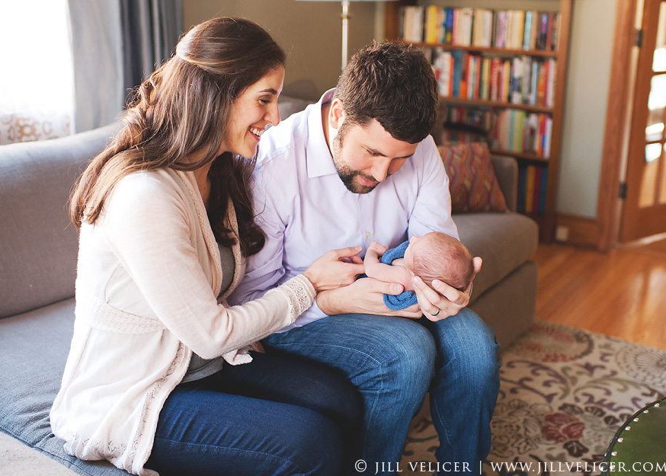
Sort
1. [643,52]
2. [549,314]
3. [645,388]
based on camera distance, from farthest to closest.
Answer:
[643,52] > [549,314] > [645,388]

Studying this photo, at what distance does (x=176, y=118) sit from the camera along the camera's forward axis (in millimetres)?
1255

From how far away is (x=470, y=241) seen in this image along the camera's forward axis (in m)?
2.28

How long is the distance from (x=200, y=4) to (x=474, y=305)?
173 centimetres

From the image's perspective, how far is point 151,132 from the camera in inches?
50.1

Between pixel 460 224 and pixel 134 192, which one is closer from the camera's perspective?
pixel 134 192

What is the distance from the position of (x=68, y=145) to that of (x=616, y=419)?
1859 mm

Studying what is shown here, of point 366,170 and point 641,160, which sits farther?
point 641,160

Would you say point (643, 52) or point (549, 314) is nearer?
point (549, 314)

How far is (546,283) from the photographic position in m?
3.24

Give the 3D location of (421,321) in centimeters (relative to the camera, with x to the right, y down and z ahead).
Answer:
(21, 20, 158)

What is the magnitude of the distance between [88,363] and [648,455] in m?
1.04

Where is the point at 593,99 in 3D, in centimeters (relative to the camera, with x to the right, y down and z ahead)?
(143, -76, 358)

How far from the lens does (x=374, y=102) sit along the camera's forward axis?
138cm

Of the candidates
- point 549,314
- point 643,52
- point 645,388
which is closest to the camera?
point 645,388

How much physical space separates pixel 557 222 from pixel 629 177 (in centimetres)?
46

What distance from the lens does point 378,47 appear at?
1.43 meters

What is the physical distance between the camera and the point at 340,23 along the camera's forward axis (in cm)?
374

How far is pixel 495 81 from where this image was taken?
12.6 feet

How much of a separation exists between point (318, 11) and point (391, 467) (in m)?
2.72

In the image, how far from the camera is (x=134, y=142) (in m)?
1.25

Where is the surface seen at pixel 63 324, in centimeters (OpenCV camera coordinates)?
(-69, 22, 169)

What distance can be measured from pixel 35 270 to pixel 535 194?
2.92 m
